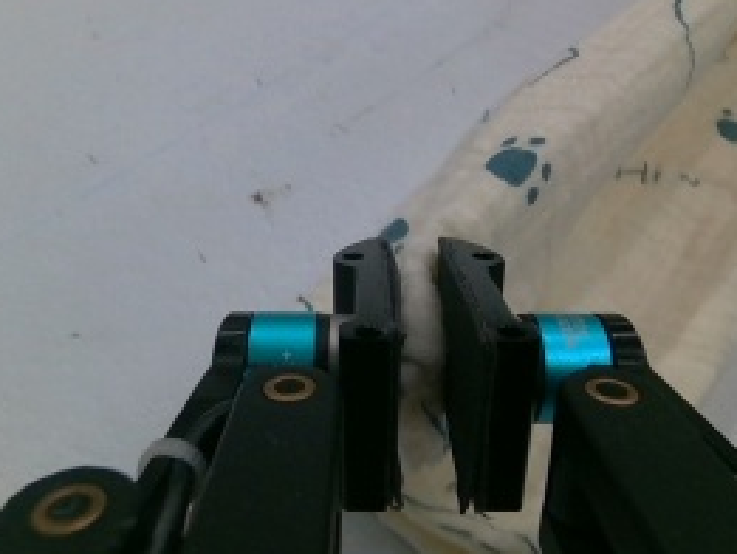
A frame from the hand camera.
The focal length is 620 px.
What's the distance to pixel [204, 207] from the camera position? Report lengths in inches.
7.3 in.
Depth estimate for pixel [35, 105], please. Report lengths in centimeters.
20.9 cm.
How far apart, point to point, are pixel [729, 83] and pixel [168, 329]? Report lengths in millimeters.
217 mm.
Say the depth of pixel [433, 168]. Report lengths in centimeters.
20.0 cm.
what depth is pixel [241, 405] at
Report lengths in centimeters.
6.7 cm.
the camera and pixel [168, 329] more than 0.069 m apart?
Yes.
